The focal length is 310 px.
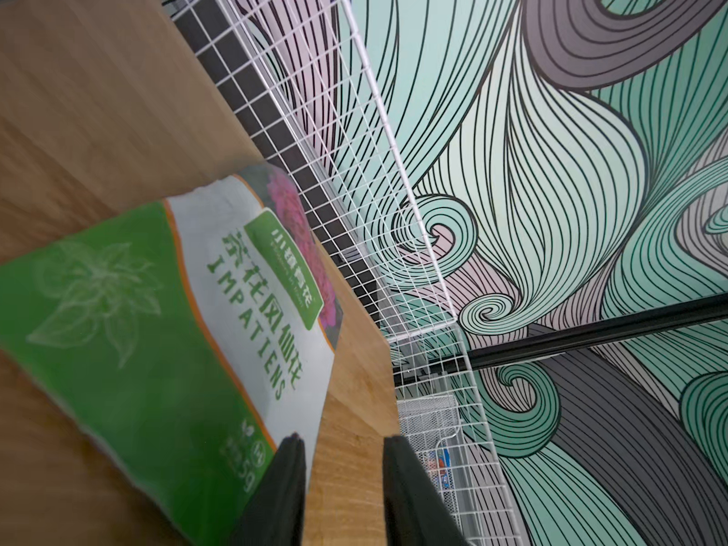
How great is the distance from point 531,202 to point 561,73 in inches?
5.53

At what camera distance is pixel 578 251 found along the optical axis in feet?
1.55

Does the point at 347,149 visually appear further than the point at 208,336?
Yes

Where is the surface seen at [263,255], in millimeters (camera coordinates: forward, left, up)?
(124, 42, 7)

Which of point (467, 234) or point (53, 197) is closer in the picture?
point (53, 197)

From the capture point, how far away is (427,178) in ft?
1.23

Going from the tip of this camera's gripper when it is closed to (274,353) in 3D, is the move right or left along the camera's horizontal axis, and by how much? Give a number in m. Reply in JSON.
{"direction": "left", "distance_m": 0.028}

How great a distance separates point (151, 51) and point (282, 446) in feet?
0.44

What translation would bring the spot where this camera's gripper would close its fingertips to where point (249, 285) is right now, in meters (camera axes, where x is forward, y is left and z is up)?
(0.016, 0.036, 0.048)

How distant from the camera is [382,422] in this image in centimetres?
22.6

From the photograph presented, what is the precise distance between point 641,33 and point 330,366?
0.37 metres

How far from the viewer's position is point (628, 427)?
1.728 feet

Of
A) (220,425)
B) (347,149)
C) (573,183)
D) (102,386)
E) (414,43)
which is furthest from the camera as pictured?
(573,183)

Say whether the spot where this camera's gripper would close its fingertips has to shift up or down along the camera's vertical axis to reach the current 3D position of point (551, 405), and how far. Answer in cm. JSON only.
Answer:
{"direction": "down", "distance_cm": 17.5}

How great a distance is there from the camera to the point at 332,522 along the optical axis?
0.13 metres

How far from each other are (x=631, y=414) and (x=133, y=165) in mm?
721

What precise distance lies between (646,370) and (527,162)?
0.45 metres

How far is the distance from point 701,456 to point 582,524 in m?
0.20

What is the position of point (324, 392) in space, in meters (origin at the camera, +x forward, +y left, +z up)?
(0.148, 0.020, -0.055)

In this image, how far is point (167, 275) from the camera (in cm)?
7.9

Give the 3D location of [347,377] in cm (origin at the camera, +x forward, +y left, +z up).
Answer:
(18.7, 1.1, -6.1)

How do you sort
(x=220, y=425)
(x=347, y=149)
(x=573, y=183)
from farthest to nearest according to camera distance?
(x=573, y=183) > (x=347, y=149) > (x=220, y=425)

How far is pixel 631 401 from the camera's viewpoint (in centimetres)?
54.4

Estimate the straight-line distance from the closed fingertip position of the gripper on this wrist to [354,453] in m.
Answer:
0.09

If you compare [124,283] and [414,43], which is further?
[414,43]

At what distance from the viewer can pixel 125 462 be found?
2.37 inches

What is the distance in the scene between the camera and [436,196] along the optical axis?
39.1cm
